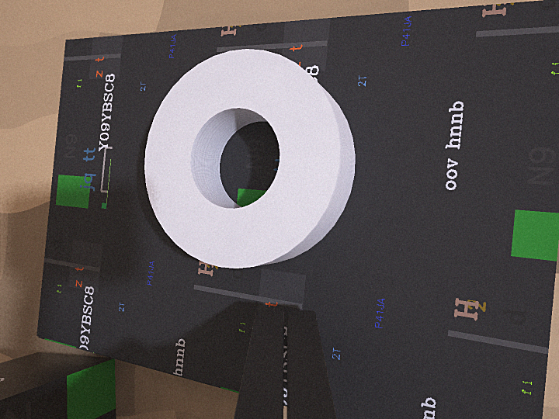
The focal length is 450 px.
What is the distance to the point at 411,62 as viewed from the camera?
140 mm

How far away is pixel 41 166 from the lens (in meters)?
0.214

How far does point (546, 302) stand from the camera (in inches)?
4.87

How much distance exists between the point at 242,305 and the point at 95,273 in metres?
0.069

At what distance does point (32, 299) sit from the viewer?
0.698 feet

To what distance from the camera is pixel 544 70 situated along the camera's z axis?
0.126 metres

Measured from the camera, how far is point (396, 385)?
13.8 centimetres

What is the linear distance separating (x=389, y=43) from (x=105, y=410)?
0.178 meters

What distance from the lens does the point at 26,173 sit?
0.714 ft

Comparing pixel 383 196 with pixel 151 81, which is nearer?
pixel 383 196

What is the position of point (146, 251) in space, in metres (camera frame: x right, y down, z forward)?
(-0.053, 0.017, 0.177)

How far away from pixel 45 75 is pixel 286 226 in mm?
157

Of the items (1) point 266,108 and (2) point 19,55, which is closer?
(1) point 266,108

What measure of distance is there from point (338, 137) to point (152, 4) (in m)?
0.117

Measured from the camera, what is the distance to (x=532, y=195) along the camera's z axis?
4.96 inches

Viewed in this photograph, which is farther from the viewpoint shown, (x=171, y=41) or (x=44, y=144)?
(x=44, y=144)

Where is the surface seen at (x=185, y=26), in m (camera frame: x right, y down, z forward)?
(-0.039, -0.076, 0.185)
